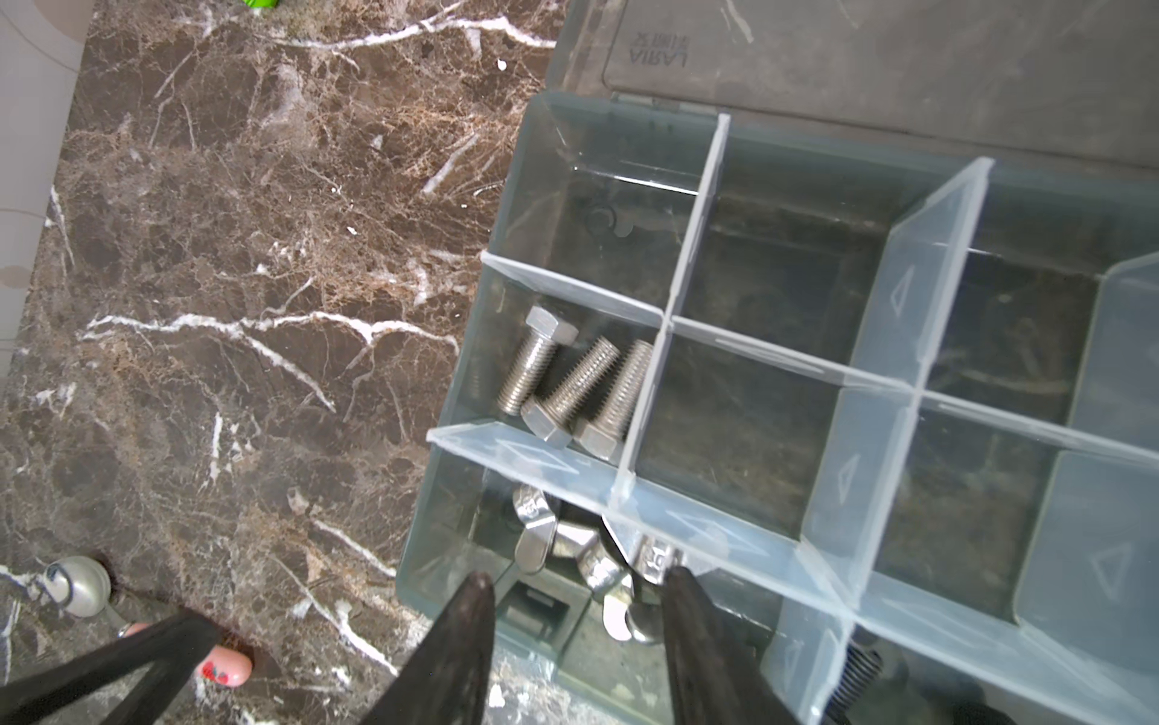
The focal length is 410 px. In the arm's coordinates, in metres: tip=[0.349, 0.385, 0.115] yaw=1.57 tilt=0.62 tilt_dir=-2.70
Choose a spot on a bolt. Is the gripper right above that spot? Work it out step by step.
Bolt: at (549, 333)
Going straight down, the gripper lands at: (636, 495)
Gap right in the image: about -0.032 m
Gap up in the image: about 0.068 m
Image right, in the arm's axes = (cos(yaw), sin(yaw)) = (cos(1.57), sin(1.57)) = (0.001, 1.000)
Image up, in the arm's axes = (-sin(yaw), cos(yaw)) = (-1.000, 0.001)
Move = gap right * image right + gap up * image up = -0.032 * (0.001, 1.000) + 0.068 * (-1.000, 0.001) = (-0.068, -0.032) m
Goal = tip + move = (0.349, 0.385) + (-0.068, -0.032) = (0.281, 0.353) m
Distance to move = sqrt((-0.068)^2 + (-0.032)^2) = 0.075 m
Lined up (within 0.02 m)? 0.075 >= 0.02, so no
